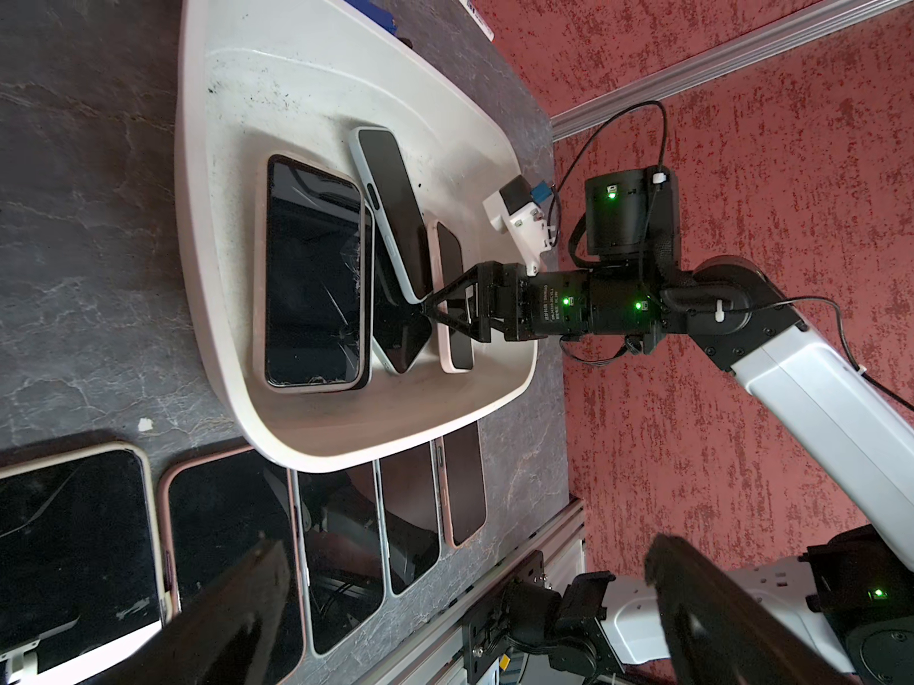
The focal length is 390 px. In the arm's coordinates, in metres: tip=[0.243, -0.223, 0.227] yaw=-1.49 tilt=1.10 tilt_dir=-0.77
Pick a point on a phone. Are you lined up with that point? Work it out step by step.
Phone: pixel (377, 155)
Where the gripper would land, going straight down: (154, 475)
Gap right in the image ≈ 0.136 m
Gap up in the image ≈ 0.246 m
Image right, in the arm's axes = (cos(yaw), sin(yaw)) = (cos(-1.49), sin(-1.49)) = (0.081, -0.997)
Image up, in the arm's axes = (-sin(yaw), cos(yaw)) = (0.997, 0.081)
Move = gap right × image right + gap up × image up = 0.136 × (0.081, -0.997) + 0.246 × (0.997, 0.081) = (0.256, -0.116) m
Goal = tip + move = (0.243, -0.223) + (0.256, -0.116) = (0.499, -0.339) m
Distance to move = √(0.256² + (-0.116)²) = 0.281 m
Lined up (within 0.02 m)? 0.281 ≥ 0.02, so no
